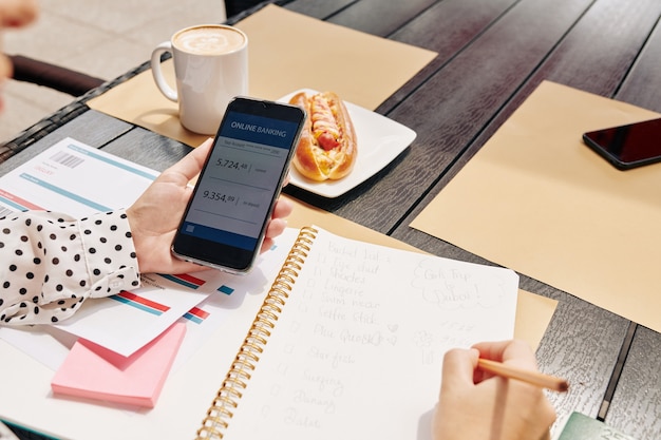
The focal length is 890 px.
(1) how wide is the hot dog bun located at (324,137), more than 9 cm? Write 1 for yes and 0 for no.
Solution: 0
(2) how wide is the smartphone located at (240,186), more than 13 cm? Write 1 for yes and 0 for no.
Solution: 0
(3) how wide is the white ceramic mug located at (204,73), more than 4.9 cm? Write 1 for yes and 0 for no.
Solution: 1
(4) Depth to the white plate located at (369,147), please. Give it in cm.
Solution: About 91 cm
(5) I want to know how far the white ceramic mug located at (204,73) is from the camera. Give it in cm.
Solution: About 90 cm
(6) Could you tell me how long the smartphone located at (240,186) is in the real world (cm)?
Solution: About 15 cm
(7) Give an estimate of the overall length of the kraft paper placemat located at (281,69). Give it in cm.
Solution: About 42 cm
